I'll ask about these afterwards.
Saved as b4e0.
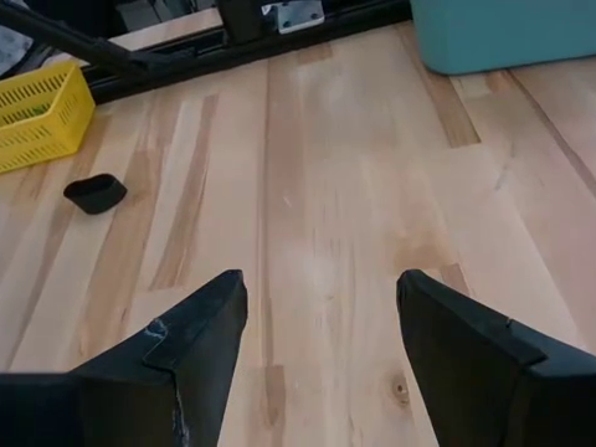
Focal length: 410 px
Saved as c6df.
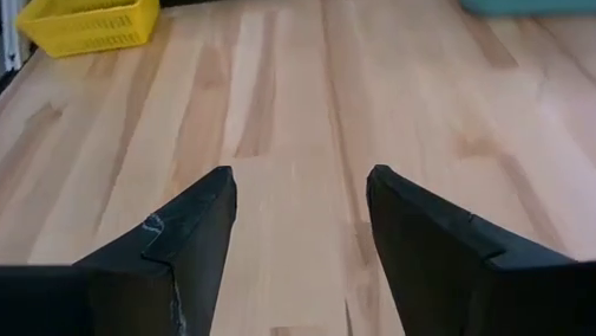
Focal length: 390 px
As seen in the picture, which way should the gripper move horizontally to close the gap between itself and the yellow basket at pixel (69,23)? left
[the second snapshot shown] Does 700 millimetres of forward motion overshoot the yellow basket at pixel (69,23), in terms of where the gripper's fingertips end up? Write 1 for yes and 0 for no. 1
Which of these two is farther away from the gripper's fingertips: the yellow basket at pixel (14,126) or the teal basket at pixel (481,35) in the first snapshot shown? yellow basket
